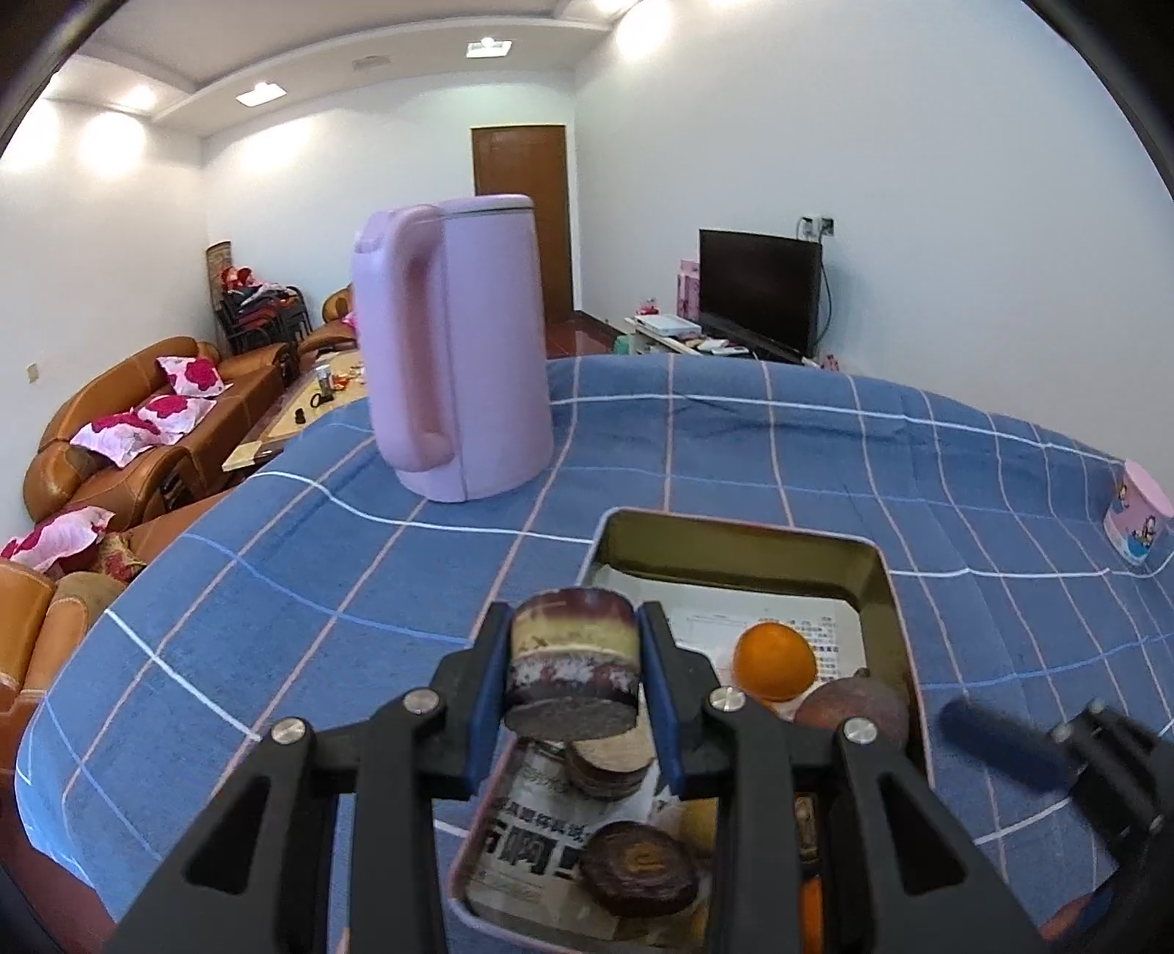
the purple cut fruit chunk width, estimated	29 mm.
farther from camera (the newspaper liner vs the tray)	The tray.
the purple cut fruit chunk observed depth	91 mm.
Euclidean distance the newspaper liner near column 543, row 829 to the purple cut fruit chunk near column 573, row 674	95 mm.
